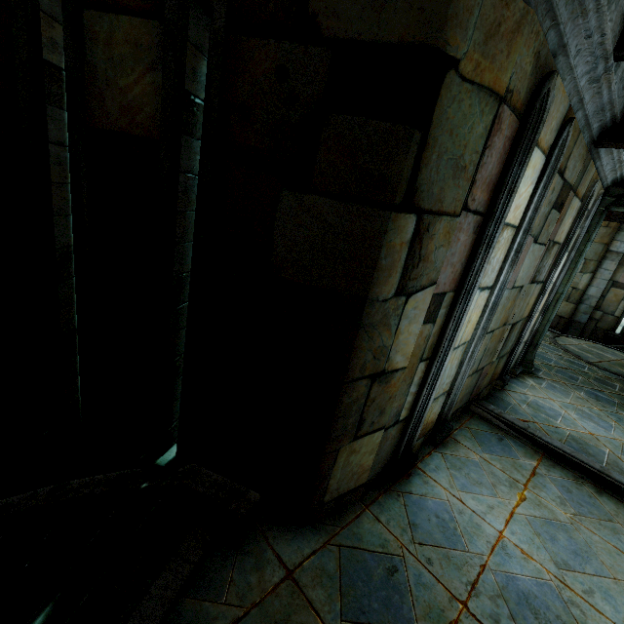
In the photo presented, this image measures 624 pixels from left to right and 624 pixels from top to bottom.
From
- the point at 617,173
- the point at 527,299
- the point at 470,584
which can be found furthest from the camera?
the point at 617,173

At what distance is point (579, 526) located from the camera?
128 inches

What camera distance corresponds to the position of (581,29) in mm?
2117

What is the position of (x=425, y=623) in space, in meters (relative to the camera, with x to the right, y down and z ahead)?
(0.80, 2.19, 2.19)

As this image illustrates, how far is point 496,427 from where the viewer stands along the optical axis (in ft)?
15.3

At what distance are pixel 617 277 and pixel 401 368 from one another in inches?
590

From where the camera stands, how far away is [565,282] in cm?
637

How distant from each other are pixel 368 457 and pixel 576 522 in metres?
2.55

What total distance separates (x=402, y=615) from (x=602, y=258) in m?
15.4

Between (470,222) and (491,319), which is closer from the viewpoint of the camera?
(470,222)

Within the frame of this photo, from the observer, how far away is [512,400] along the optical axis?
559 centimetres

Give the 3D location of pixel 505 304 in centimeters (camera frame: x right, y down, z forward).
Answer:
(247, -9, 399)

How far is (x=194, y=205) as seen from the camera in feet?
7.50

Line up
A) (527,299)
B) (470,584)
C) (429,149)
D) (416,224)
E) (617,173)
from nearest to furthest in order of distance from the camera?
(429,149), (416,224), (470,584), (527,299), (617,173)

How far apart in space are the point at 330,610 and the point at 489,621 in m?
1.21

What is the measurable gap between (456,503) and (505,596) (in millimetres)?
794

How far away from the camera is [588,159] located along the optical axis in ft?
13.0

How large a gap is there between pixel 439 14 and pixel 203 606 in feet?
11.8

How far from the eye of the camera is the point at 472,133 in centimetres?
188

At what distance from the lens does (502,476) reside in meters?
3.73

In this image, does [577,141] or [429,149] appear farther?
[577,141]

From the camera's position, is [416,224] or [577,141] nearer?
[416,224]

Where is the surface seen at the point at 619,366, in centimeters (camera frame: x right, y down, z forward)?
(878, 154, 891)
